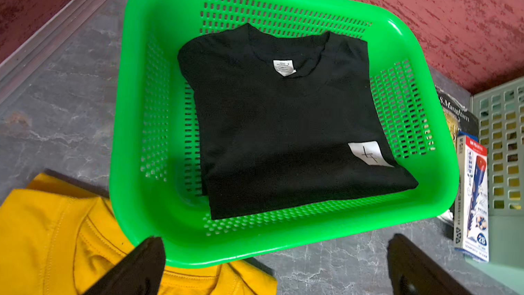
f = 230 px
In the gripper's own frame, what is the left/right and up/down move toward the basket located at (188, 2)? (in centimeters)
Left by 9.6 cm / up by 7.6 cm.
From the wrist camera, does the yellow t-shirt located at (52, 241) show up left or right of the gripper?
Left.
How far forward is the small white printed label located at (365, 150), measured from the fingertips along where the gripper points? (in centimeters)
21.5 cm.
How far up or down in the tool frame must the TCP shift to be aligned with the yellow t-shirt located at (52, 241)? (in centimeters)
Down by 10.1 cm.
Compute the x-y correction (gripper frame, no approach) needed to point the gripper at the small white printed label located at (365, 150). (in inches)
Right by 5.2 in / down by 4.2 in.
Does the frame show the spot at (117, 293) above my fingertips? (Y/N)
N.
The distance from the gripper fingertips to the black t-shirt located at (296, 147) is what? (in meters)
0.211 m.
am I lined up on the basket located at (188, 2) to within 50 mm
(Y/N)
N.
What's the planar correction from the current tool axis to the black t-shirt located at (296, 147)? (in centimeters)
Right by 2.8 cm / down by 8.5 cm.
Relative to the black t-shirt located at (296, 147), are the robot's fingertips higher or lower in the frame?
Lower.
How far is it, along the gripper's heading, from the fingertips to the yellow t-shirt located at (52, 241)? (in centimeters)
7.6 cm.
